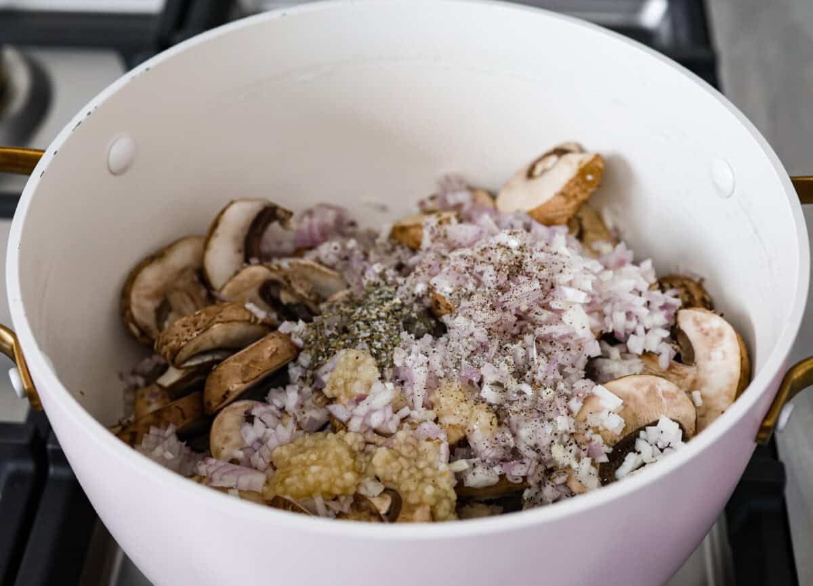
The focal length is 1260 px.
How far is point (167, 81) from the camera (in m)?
0.43
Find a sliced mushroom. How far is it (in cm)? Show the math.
Location: (285, 287)
Edge pixels: (220, 291), (345, 285)
Apparent size = √((345 − 220)² + (291 − 285)²) = 125 px
Physical size ≈ 4.4 cm
Depth = focal length × physical size ÷ apparent size = 1260 × 4.4 ÷ 125 = 44.4 cm
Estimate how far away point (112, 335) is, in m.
0.44
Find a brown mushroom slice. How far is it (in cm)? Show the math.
Location: (713, 359)
Edge pixels: (700, 308), (724, 410)
Apparent size = √((724 − 700)² + (410 − 308)²) = 105 px
Physical size ≈ 3.3 cm
Depth = focal length × physical size ÷ apparent size = 1260 × 3.3 ÷ 105 = 39.6 cm
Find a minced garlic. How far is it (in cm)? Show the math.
Location: (318, 466)
Edge pixels: (265, 482), (362, 455)
Apparent size = √((362 − 265)² + (482 − 455)²) = 101 px
Physical size ≈ 3.0 cm
Depth = focal length × physical size ÷ apparent size = 1260 × 3.0 ÷ 101 = 37.4 cm
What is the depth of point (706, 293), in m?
0.43
